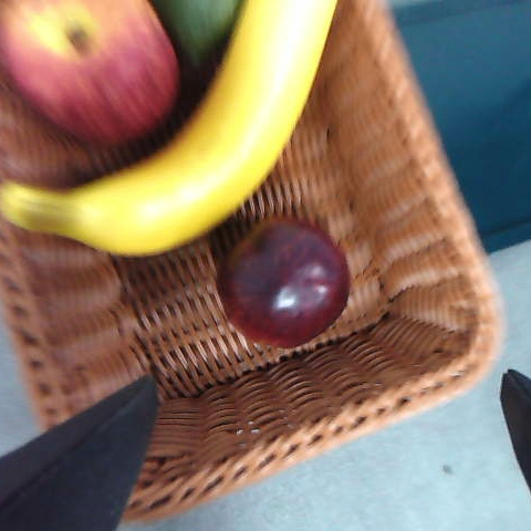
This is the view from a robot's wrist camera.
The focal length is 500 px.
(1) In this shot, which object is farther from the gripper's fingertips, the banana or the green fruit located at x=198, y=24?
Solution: The green fruit.
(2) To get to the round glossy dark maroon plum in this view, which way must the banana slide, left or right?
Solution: Right.
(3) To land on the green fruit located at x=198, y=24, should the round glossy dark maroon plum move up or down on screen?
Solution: Up.
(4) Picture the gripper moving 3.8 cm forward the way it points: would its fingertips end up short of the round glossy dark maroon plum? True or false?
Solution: True.
